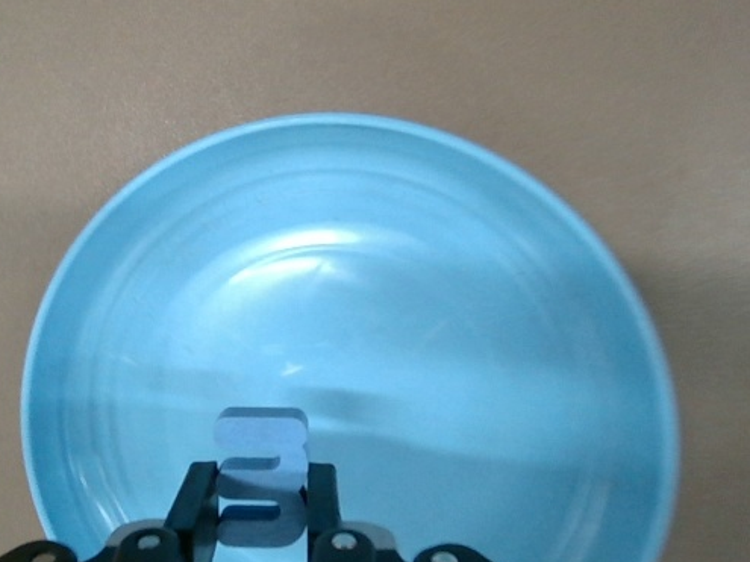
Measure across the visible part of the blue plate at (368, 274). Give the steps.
Physical size ≈ 18.9 cm
Opposite edges: (40, 309), (674, 403)
Apparent size = √((674 - 40)² + (403 - 309)²) = 641 px
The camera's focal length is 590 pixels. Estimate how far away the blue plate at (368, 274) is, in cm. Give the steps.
Depth = focal length × physical size / apparent size = 590 × 18.9 / 641 = 17.4 cm
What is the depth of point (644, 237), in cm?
18.1
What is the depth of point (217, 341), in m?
0.203
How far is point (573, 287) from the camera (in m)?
0.170
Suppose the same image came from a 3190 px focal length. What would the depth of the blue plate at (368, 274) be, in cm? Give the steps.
Depth = focal length × physical size / apparent size = 3190 × 18.9 / 641 = 94.1 cm
